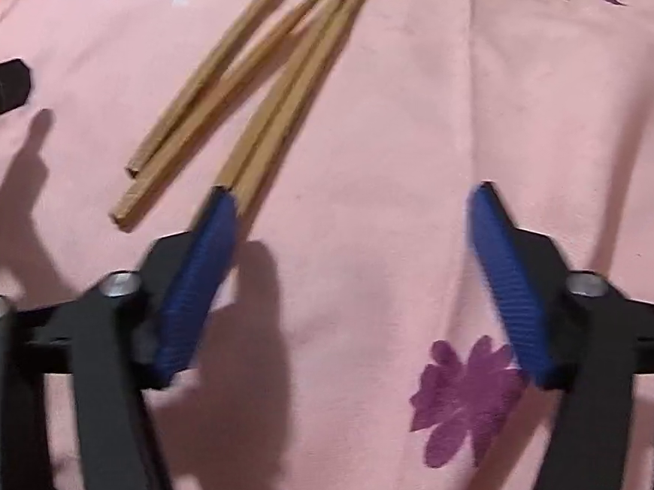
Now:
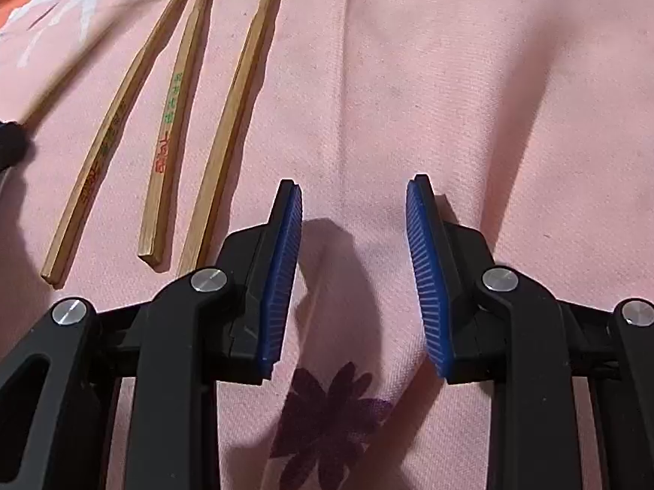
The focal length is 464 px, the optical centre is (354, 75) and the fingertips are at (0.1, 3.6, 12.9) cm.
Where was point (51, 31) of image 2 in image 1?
out of view
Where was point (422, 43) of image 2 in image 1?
[540, 71]
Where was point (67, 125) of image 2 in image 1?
[151, 61]
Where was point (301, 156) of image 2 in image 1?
[431, 145]
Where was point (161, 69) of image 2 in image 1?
[274, 30]
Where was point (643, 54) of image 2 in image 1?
out of view
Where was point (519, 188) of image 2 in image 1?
[620, 211]
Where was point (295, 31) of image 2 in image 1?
[419, 30]
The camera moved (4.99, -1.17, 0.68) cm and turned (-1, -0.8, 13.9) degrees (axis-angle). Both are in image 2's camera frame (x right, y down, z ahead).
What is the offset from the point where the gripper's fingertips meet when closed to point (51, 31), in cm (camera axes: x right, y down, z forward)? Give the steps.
In image 1: out of view, so can't triangulate
Depth ≈ 24.3 cm
Right of the camera ≈ -18.9 cm
Down from the camera ≈ -2.7 cm
From the fingertips = (right, down, depth) - fingertips = (-18.9, -2.7, 24.3) - (0.1, 3.6, 12.9) = (-19.0, -6.3, 11.4) cm
Between the fingers? no
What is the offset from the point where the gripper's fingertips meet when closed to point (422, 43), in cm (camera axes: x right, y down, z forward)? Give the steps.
In image 1: (540, 71)
Lens distortion: too large to triangulate
Depth ≈ 17.2 cm
Right of the camera = (x - centre x) · depth / focal length = (422 - 354) · 17.2 / 464 = 2.5 cm
Down from the camera = (y - centre y) · depth / focal length = (43 - 75) · 17.2 / 464 = -1.2 cm
From the fingertips = (right, down, depth) - fingertips = (2.5, -1.2, 17.2) - (0.1, 3.6, 12.9) = (2.4, -4.8, 4.3) cm
Between the fingers? no
